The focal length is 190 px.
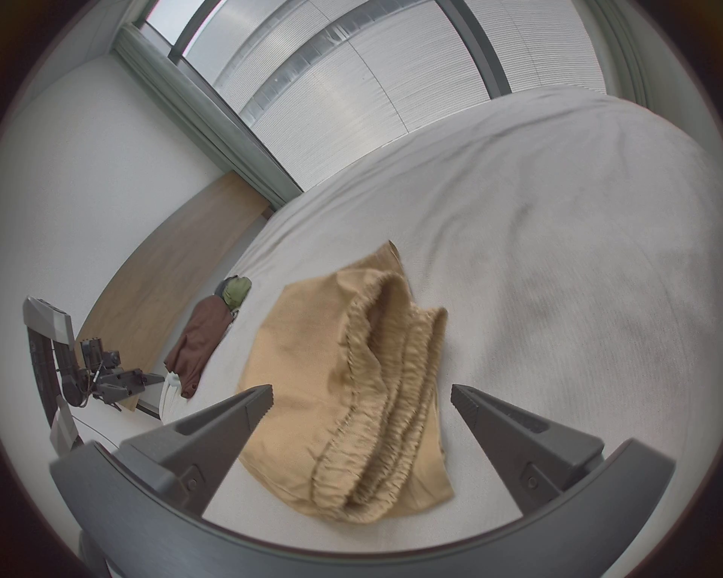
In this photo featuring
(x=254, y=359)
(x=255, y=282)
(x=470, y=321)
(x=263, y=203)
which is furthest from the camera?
(x=263, y=203)

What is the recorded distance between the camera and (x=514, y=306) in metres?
0.121

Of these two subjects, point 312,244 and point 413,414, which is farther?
point 312,244

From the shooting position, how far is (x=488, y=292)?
141 mm

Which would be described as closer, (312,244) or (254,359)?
(254,359)

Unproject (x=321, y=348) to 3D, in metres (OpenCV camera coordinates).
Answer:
(-0.040, 0.060, 0.191)

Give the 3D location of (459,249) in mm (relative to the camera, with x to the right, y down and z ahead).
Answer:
(102, -41, 186)

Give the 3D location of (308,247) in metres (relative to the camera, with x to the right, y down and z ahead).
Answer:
(-0.122, -0.099, 0.448)

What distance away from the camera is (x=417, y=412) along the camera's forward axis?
0.110 metres

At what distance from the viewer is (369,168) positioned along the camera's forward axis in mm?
639

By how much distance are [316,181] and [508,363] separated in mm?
1451

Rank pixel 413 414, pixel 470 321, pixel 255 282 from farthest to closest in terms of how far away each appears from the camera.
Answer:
pixel 255 282 → pixel 470 321 → pixel 413 414

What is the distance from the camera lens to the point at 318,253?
38.7 centimetres

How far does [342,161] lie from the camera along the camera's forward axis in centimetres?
110.9

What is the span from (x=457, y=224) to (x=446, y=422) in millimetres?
202

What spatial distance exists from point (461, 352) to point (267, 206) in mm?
1541

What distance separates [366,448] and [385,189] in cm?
44.6

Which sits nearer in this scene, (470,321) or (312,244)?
(470,321)

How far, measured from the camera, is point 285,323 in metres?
0.233

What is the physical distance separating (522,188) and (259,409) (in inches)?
12.73

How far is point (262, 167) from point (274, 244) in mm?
829

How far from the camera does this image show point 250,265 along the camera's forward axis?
0.714 m

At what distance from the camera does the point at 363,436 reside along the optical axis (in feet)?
0.315
